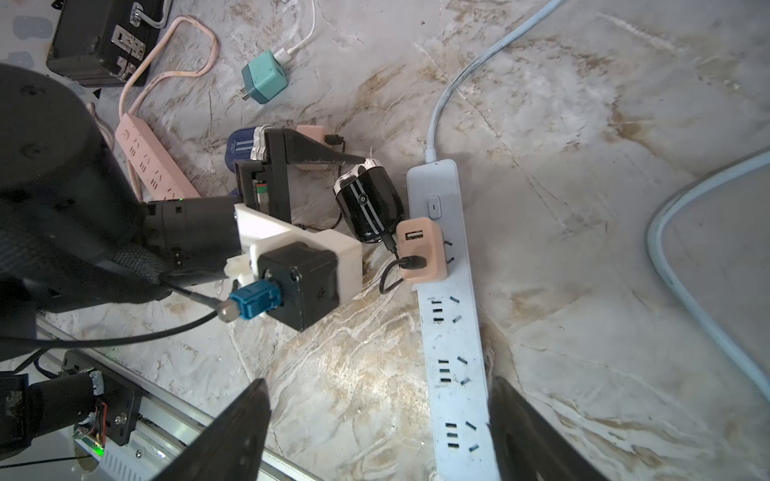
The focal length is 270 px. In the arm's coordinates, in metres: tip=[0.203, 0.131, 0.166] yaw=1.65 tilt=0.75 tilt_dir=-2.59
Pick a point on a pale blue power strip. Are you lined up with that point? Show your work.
Pale blue power strip: pixel (452, 341)
Where the gripper would land if it went straight down: (443, 339)
Error right in the image ≈ 0.007 m
Error up in the image ≈ -0.002 m
Image right, in the arm's axes = (cos(yaw), sin(yaw)) = (cos(1.65), sin(1.65)) = (-0.079, 0.997)
Image up, in the arm's axes = (-sin(yaw), cos(yaw)) = (-0.997, -0.079)
Move = error right × image right + error up × image up = 0.007 × (-0.079, 0.997) + (-0.002) × (-0.997, -0.079) = (0.001, 0.007) m
Goal = tip + move = (0.203, 0.131) + (0.001, 0.007) = (0.204, 0.138) m
Length of the move = √(0.001² + 0.007²) = 0.007 m
Lined up (within 0.02 m)? 0.007 < 0.02, so yes
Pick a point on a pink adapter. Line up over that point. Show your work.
Pink adapter: pixel (420, 249)
Where the gripper would land if it went straight down: (443, 339)
Error right in the image ≈ -0.004 m
Error up in the image ≈ 0.059 m
Image right, in the arm's axes = (cos(yaw), sin(yaw)) = (cos(1.65), sin(1.65)) = (-0.079, 0.997)
Image up, in the arm's axes = (-sin(yaw), cos(yaw)) = (-0.997, -0.079)
Move = error right × image right + error up × image up = -0.004 × (-0.079, 0.997) + 0.059 × (-0.997, -0.079) = (-0.059, -0.009) m
Goal = tip + move = (0.203, 0.131) + (-0.059, -0.009) = (0.144, 0.122) m
Length of the move = √((-0.059)² + (-0.009)²) = 0.060 m
Lined up already (within 0.02 m)? 0.060 ≥ 0.02, so no
